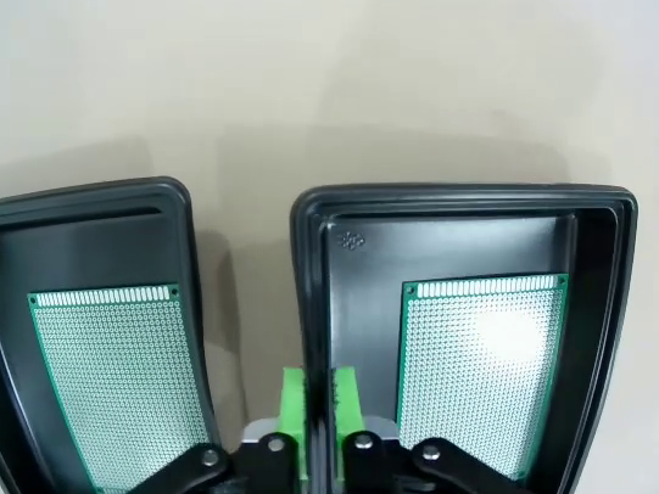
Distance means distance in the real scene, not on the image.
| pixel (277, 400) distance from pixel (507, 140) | 0.150 meters |
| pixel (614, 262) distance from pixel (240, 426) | 0.179 meters |
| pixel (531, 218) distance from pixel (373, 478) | 0.121 meters |
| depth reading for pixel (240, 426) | 0.189 meters |
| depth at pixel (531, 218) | 0.165 meters |
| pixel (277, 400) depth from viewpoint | 0.187 meters |
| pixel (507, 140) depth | 0.169 meters |
